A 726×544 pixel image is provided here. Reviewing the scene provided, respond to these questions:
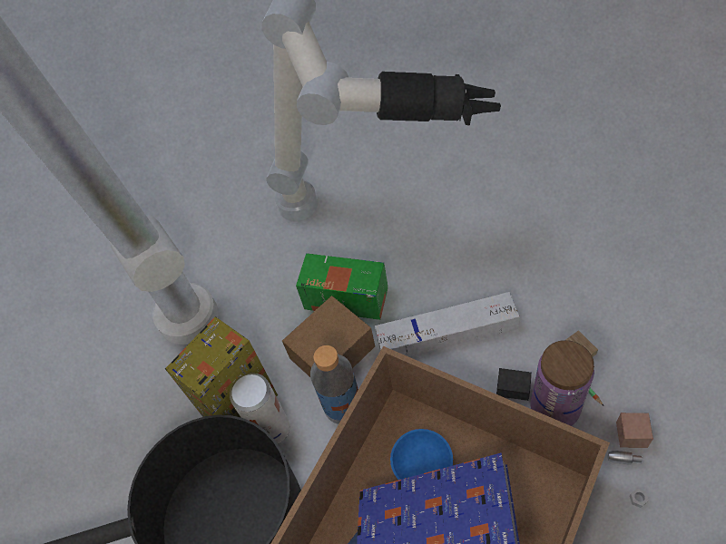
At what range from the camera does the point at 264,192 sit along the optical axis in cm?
127.4

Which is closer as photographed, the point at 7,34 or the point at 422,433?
the point at 7,34

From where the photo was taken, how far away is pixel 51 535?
0.980 metres

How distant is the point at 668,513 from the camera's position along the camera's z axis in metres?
0.905

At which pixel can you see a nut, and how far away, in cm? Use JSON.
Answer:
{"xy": [642, 494], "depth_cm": 91.5}

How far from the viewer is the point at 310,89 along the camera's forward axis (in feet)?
2.862

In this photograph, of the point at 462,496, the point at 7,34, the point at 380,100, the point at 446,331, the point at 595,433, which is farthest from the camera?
the point at 446,331

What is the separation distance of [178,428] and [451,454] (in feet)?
1.172

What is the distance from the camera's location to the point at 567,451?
2.960ft

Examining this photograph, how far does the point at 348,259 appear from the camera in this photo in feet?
3.562

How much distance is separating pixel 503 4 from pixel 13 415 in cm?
118.9

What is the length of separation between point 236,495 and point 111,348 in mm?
329

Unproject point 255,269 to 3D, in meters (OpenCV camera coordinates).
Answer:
(-0.177, -0.004, 1.184)

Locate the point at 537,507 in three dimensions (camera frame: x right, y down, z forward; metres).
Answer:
(0.224, 0.302, 0.924)

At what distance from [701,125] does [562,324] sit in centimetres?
47.4

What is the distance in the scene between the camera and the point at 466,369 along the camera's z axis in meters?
1.044

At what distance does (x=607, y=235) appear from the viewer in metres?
1.143

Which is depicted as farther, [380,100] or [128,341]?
[128,341]
